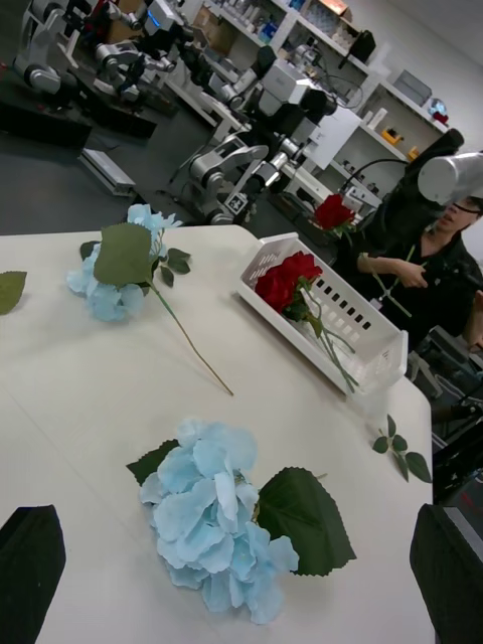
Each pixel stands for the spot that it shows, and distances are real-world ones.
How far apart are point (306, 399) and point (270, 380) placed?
0.256 ft

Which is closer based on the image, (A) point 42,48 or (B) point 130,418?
(B) point 130,418

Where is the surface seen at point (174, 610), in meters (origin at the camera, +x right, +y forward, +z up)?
(-0.052, 0.316, -0.233)

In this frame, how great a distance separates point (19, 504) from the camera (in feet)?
0.998

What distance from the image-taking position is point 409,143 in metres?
5.118

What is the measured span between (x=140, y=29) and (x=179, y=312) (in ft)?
12.730

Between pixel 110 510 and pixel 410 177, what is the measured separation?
65.3 cm

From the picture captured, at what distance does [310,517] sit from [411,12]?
617.6 centimetres

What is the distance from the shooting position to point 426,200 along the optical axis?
0.651 metres

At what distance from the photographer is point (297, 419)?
616 mm

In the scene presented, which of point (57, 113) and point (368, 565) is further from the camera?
point (57, 113)

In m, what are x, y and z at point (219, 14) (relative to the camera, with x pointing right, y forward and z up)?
(-0.276, 5.534, 4.372)

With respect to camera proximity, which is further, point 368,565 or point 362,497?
point 362,497

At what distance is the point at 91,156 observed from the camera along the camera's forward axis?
2.630 m

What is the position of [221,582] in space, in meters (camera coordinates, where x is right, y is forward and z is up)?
(-0.015, 0.327, -0.218)

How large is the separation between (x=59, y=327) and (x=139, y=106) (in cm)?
410.0

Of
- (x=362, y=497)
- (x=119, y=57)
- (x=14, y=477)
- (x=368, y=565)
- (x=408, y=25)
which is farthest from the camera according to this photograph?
(x=408, y=25)

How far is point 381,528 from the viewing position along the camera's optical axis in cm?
54.5

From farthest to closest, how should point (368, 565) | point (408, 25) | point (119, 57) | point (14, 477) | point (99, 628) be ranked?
point (408, 25) → point (119, 57) → point (368, 565) → point (14, 477) → point (99, 628)

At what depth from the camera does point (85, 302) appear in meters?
0.519

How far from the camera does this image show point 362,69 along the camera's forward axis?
5.066m

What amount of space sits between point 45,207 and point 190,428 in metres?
2.080

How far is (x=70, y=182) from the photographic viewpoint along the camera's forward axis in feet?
7.918
